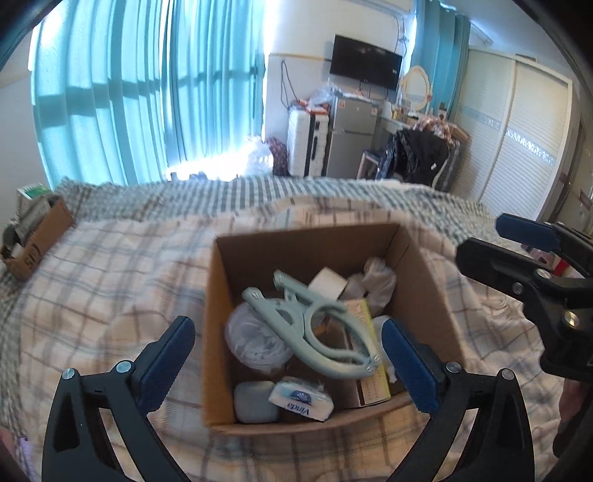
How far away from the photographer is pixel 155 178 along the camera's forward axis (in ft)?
5.011

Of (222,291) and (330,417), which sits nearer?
(330,417)

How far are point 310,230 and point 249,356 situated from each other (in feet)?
0.456

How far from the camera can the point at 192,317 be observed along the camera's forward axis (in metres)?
0.244

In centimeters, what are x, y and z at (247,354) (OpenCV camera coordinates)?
(-3.4, 8.3, 17.4)

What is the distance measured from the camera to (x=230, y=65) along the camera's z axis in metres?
1.487

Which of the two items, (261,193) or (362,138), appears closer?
(261,193)

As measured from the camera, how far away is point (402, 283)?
0.250 metres

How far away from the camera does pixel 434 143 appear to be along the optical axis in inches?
41.59

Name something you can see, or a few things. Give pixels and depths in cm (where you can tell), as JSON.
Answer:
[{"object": "open cardboard box", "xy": [218, 318], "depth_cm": 20.2}, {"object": "pale green clamp hanger", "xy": [315, 330]}, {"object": "blue Vinda tissue pack", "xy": [301, 399], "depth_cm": 15.5}]

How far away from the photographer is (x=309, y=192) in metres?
0.484

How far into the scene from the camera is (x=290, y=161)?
6.086 feet

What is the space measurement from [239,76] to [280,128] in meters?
0.658

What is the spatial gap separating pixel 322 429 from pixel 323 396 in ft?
0.135

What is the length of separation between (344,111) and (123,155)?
1653mm

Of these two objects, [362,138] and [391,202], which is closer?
[391,202]

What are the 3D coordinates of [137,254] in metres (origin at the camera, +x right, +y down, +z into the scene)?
(-0.245, -0.001, 0.314)

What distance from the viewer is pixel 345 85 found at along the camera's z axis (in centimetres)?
164.6
